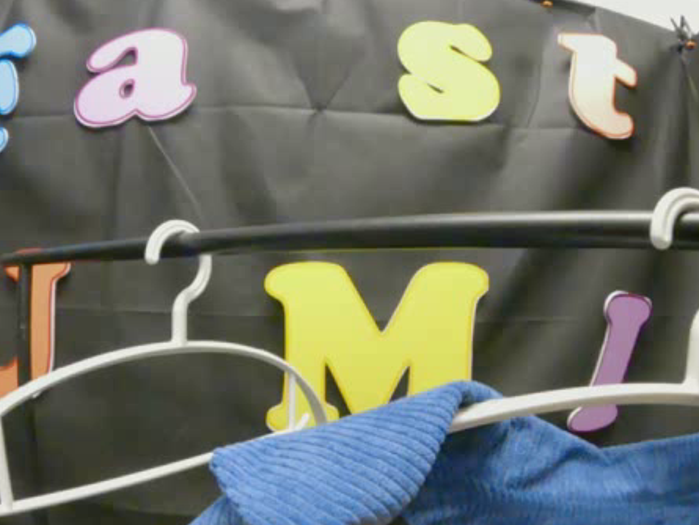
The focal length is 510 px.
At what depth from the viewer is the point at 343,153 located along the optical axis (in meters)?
0.735

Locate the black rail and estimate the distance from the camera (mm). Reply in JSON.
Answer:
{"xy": [490, 233], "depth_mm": 224}

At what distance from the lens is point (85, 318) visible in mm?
657

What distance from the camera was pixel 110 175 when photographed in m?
0.684

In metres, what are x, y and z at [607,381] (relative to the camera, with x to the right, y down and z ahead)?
(0.438, 0.212, 0.737)

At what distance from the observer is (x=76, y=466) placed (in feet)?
2.030

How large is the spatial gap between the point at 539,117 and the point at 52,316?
0.868m

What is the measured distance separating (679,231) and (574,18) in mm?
912

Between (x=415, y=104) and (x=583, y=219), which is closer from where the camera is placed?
(x=583, y=219)

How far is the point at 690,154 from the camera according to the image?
2.680 feet

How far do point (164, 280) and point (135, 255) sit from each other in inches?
13.89

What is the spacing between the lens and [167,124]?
70.5 centimetres

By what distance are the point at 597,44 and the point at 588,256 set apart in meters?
0.491

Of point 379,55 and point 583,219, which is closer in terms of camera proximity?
point 583,219

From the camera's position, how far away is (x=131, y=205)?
2.249ft

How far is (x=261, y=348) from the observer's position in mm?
684

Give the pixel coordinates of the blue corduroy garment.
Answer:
(553, 508)

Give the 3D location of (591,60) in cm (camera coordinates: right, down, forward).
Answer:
(46.8, -44.5, 80.3)

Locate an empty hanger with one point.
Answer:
[82,398]
